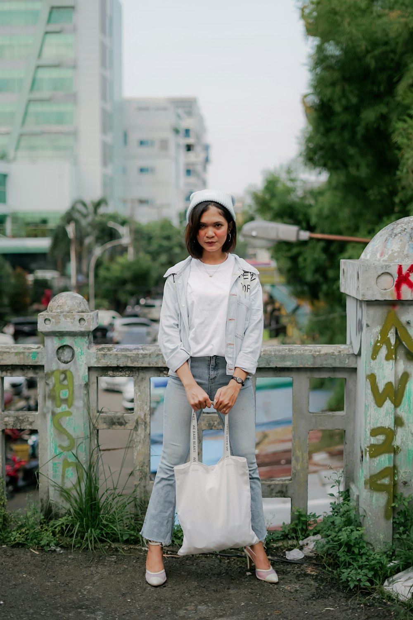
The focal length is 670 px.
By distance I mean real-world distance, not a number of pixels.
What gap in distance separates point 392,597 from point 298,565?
55 cm

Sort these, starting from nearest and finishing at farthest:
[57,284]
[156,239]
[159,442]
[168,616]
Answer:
[168,616] → [159,442] → [57,284] → [156,239]

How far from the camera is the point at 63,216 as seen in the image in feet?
170

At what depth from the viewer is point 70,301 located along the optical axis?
142 inches

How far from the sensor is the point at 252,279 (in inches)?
123

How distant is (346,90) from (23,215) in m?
59.8

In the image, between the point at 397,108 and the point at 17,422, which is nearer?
the point at 17,422

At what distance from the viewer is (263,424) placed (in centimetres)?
1953

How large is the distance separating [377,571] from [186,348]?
1.38 meters

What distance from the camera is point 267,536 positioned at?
11.8ft

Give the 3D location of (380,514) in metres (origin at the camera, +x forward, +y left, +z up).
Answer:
(3.27, -0.85, -1.00)

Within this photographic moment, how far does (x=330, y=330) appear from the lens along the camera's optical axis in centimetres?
2012

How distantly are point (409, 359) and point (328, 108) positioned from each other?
8.91 meters

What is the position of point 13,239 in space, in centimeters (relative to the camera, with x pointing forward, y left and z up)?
(6225, 1795, 653)

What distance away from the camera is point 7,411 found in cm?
371

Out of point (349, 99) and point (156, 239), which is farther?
point (156, 239)

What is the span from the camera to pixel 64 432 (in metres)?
3.64

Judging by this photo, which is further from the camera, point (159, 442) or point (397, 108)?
point (159, 442)

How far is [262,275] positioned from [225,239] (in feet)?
154

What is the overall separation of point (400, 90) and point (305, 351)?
6821 millimetres

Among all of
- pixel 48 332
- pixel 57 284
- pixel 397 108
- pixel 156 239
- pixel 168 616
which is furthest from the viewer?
pixel 156 239

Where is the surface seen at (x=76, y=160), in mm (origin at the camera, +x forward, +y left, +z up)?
(78750, 15247, 17526)

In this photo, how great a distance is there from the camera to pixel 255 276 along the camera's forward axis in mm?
3146
